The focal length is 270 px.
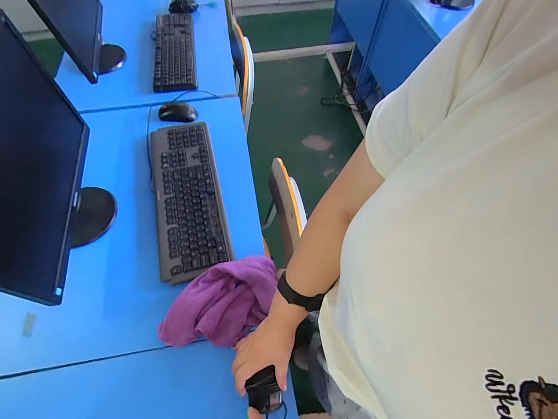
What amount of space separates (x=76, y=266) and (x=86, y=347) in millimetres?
185

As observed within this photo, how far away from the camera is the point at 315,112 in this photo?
199.7 cm

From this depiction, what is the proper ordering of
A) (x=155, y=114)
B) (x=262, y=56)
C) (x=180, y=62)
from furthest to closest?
1. (x=262, y=56)
2. (x=180, y=62)
3. (x=155, y=114)

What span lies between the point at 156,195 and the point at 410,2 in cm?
159.3

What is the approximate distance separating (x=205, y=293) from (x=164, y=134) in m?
0.48

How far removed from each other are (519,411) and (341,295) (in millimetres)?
138

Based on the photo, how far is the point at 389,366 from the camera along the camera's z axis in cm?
20.9

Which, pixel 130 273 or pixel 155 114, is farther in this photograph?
pixel 155 114

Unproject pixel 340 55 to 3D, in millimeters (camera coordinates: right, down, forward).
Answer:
(512, -1291, 2347)

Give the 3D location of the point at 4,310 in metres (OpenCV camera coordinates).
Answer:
(-0.582, 0.213, 0.562)

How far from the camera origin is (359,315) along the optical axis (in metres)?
0.23

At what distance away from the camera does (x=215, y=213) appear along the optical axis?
2.142 feet

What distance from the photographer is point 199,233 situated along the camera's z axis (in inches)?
24.30

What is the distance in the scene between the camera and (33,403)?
471mm

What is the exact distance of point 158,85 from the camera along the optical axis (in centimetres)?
88.4

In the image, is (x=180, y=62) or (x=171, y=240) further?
(x=180, y=62)

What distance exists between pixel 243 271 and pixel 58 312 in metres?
0.39

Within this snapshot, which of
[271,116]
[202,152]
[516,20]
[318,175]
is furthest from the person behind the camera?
[271,116]

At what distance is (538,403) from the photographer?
0.465 ft

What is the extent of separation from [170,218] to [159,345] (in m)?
0.27

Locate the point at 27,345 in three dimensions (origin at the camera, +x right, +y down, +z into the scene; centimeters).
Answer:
(-49.0, 26.6, 51.6)

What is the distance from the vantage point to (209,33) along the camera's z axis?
129.8 centimetres

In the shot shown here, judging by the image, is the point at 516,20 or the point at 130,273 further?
the point at 130,273
